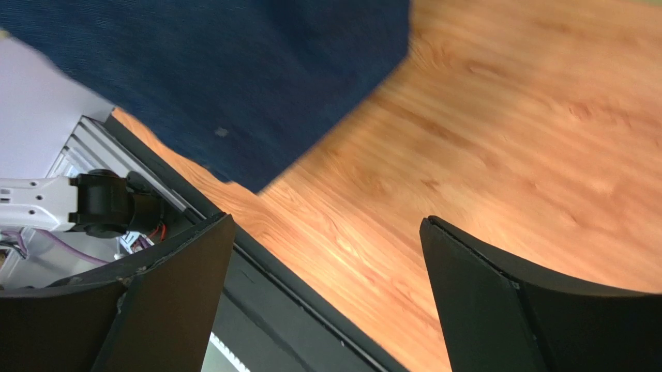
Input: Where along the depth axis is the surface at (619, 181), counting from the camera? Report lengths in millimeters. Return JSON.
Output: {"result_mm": 353}
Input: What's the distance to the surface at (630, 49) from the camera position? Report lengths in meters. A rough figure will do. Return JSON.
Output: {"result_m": 0.37}
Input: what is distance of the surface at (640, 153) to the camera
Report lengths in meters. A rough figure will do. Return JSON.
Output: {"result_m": 0.35}
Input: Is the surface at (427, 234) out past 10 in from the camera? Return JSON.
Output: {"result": false}
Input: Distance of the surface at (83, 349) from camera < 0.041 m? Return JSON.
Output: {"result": false}
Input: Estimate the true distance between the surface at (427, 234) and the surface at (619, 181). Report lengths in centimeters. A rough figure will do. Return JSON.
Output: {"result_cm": 34}
